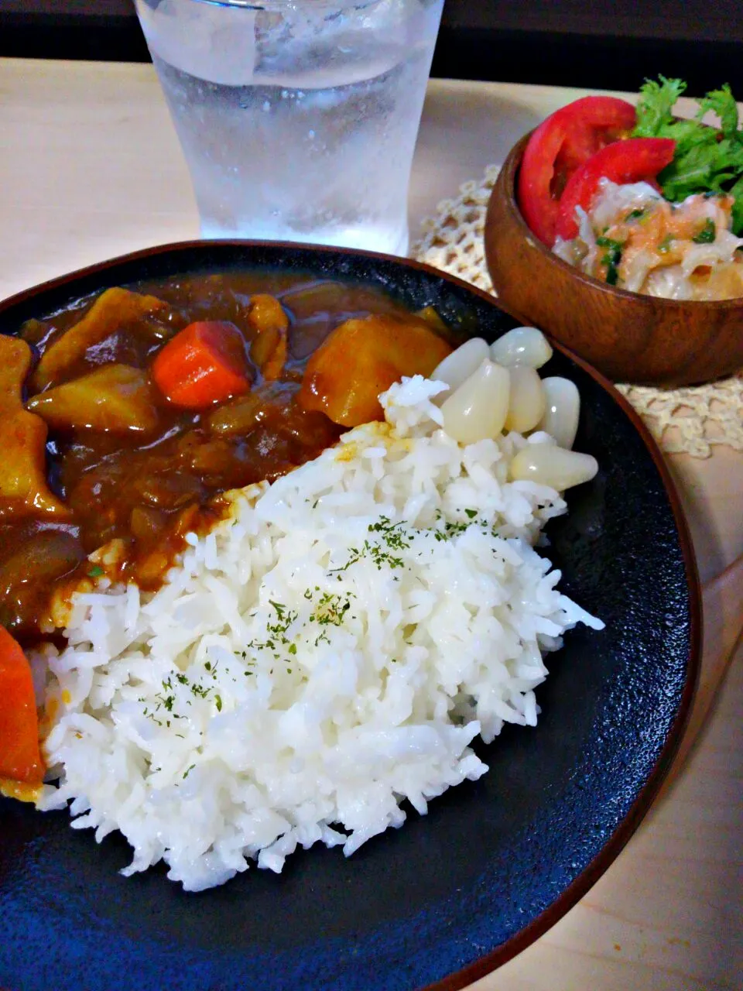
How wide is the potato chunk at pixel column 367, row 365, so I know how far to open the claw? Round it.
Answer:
3cm.
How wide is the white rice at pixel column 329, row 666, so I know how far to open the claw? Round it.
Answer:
10cm.
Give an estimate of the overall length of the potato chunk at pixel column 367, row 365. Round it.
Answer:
5cm.
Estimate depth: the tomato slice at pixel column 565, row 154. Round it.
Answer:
39cm.
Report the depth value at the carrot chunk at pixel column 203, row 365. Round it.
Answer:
33cm.
